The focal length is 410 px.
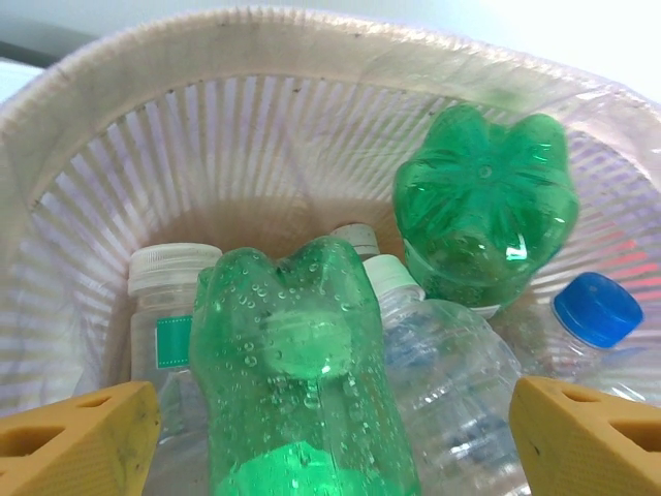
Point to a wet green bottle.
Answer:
[301, 383]

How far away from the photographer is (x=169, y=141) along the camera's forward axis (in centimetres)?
13.0

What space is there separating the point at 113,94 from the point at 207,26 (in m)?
0.030

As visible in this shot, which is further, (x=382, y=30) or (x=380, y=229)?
(x=380, y=229)

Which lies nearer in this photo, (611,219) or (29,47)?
(611,219)

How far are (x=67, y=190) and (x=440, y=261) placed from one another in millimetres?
117

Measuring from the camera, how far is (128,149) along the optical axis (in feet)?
0.392

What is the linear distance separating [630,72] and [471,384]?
1.167 ft

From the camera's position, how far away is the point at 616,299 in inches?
6.69

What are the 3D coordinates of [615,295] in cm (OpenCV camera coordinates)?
(12.3, 2.0, 17.1)

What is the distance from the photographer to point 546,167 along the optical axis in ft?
0.423

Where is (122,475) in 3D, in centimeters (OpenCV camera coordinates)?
(-3.9, 4.3, 7.6)

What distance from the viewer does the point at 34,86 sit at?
0.291ft

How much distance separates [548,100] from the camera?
0.142m

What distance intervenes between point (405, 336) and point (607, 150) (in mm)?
105

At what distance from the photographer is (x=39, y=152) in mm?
94

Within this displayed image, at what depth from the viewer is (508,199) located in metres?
0.129

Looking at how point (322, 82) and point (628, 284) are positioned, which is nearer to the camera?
point (322, 82)
